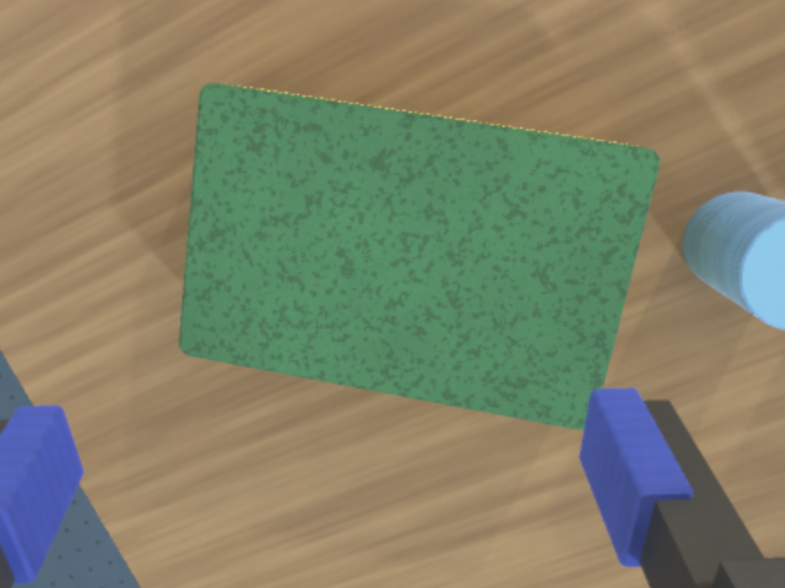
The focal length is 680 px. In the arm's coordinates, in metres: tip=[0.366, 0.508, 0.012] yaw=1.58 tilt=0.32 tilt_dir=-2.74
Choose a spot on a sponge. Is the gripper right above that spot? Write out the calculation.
Sponge: pixel (411, 251)
Where the gripper would land: (379, 301)
Gap right in the picture ≈ 0.008 m
Gap up in the picture ≈ 0.013 m
Picture right, in the arm's axes = (cos(yaw), sin(yaw)) = (cos(1.58), sin(1.58)) = (-0.009, 1.000)
Picture up, in the arm's axes = (-sin(yaw), cos(yaw)) = (-1.000, -0.009)
Move = gap right × picture right + gap up × picture up = 0.008 × (-0.009, 1.000) + 0.013 × (-1.000, -0.009) = (-0.013, 0.008) m
New position = tip + move = (0.366, 0.508) + (-0.013, 0.008) = (0.353, 0.516) m
Distance to move = √((-0.013)² + 0.008²) = 0.015 m
Lined up (within 0.02 m)? 0.015 < 0.02, so yes
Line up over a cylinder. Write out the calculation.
Cylinder: pixel (778, 258)
Where the gripper would land: (379, 301)
Gap right in the picture ≈ 0.089 m
Gap up in the picture ≈ 0.012 m
Picture right, in the arm's axes = (cos(yaw), sin(yaw)) = (cos(1.58), sin(1.58)) = (-0.009, 1.000)
Picture up, in the arm's axes = (-sin(yaw), cos(yaw)) = (-1.000, -0.009)
Move = gap right × picture right + gap up × picture up = 0.089 × (-0.009, 1.000) + 0.012 × (-1.000, -0.009) = (-0.013, 0.089) m
New position = tip + move = (0.366, 0.508) + (-0.013, 0.089) = (0.353, 0.597) m
Distance to move = √((-0.013)² + 0.089²) = 0.090 m
Lined up before moving (within 0.02 m)? 0.090 ≥ 0.02, so no
